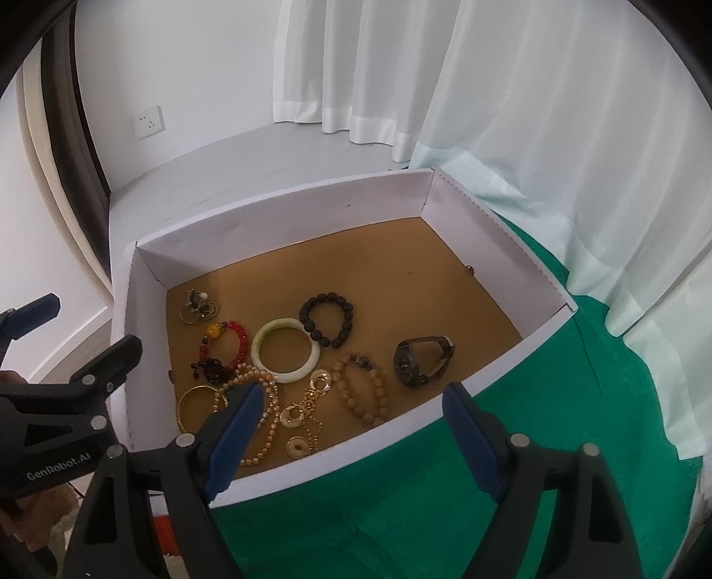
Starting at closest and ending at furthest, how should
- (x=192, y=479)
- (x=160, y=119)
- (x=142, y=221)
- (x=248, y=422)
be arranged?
(x=192, y=479)
(x=248, y=422)
(x=142, y=221)
(x=160, y=119)

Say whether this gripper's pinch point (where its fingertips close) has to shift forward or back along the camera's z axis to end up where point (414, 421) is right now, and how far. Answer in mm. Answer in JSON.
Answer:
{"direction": "forward", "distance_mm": 43}

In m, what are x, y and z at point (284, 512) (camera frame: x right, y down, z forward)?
(-0.063, 0.190, 0.192)

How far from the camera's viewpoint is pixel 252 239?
0.351 m

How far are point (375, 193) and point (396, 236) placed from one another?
78 millimetres

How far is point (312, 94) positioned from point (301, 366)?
0.867m

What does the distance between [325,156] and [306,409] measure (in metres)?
0.601

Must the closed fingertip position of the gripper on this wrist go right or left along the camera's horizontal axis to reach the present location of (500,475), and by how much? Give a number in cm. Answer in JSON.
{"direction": "right", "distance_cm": 4.2}

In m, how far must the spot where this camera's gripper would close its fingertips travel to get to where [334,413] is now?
0.151

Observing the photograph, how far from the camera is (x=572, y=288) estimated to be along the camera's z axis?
1.295ft

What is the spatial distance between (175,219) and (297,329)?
15.08 inches

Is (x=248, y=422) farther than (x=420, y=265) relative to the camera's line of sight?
No

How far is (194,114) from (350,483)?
97.1cm

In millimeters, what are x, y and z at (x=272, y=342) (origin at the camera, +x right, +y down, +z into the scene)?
(-91, 42, 300)

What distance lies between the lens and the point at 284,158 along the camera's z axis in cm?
60.4

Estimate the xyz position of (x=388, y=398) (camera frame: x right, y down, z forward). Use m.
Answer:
(0.037, 0.096, 0.270)

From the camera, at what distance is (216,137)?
27.33 inches

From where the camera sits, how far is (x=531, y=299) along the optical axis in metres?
0.299

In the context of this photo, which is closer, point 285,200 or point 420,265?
point 285,200

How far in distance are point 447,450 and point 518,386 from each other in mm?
131

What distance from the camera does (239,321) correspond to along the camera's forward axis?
314 mm

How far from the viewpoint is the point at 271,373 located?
10.61 inches

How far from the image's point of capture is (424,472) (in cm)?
22.5

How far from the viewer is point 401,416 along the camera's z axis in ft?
0.569

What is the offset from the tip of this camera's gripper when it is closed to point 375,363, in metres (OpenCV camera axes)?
(0.024, 0.027, 0.168)

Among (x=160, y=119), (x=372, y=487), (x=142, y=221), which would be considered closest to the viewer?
(x=372, y=487)
